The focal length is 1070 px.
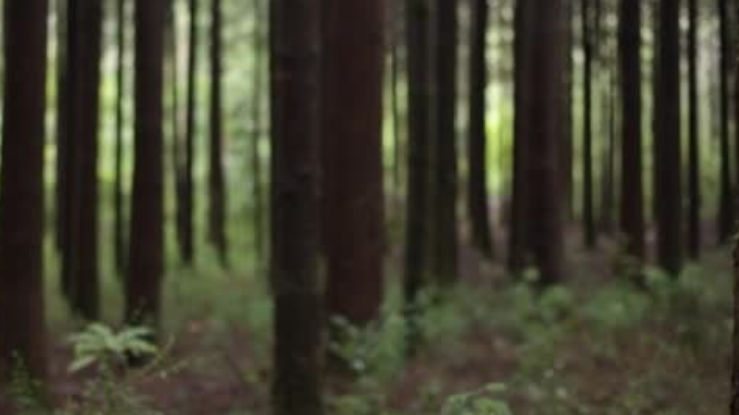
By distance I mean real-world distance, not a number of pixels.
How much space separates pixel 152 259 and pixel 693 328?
5.98 metres

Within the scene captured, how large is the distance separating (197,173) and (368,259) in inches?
1233

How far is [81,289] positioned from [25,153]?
5.02 m

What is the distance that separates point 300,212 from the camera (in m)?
8.08

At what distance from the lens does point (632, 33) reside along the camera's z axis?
15723mm

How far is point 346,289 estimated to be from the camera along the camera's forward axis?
11790mm

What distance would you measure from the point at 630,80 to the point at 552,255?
112 inches

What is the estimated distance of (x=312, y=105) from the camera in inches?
323

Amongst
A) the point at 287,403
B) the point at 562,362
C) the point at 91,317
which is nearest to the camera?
the point at 287,403

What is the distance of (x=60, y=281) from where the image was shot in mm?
18732

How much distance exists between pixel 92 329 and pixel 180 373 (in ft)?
11.3

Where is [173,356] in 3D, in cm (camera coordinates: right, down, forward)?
(-240, 182, 1304)

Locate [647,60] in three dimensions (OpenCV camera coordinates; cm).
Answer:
(788, -417, 3020)

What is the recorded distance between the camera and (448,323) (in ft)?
43.8

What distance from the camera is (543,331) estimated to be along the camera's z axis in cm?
1300

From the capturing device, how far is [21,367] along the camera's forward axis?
28.6 ft

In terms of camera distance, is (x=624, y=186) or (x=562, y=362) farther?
(x=624, y=186)

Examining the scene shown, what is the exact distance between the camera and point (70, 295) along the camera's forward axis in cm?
1489

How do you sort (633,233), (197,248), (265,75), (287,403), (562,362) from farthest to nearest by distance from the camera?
(265,75)
(197,248)
(633,233)
(562,362)
(287,403)

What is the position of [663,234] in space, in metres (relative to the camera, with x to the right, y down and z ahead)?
(4.32, 0.40, 15.72)

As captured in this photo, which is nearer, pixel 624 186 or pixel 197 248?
pixel 624 186

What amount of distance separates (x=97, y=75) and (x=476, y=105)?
24.5 ft

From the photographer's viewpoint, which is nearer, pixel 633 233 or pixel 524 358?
pixel 524 358
